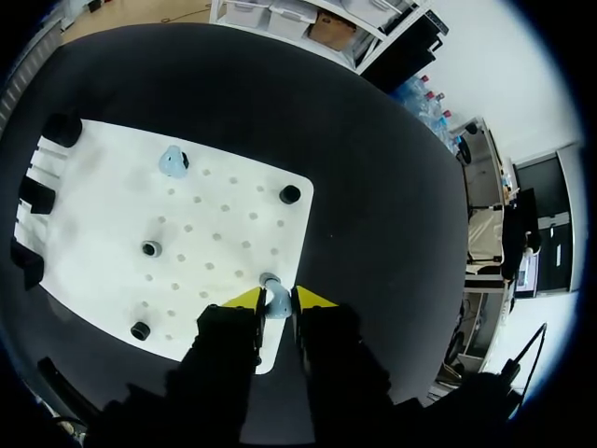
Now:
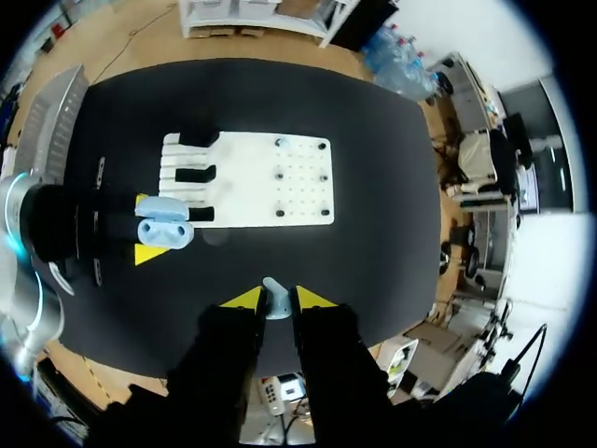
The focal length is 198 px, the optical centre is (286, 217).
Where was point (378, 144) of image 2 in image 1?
[409, 212]
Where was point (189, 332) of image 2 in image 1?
out of view
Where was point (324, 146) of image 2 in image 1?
[293, 194]
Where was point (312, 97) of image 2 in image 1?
[304, 92]
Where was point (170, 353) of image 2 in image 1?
out of view
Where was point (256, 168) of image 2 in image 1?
[117, 212]
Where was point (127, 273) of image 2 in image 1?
out of view
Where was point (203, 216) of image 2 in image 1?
[28, 274]
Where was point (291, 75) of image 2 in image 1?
[278, 52]
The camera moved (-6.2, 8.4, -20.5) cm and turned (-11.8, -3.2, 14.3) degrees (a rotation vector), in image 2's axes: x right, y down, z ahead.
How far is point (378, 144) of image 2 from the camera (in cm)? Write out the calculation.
In image 1: (409, 212)
Lens distortion: too large to triangulate
Depth ≈ 38.5 cm
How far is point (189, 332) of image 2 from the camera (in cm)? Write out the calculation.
In image 1: out of view, so can't triangulate
Depth ≈ 28.3 cm
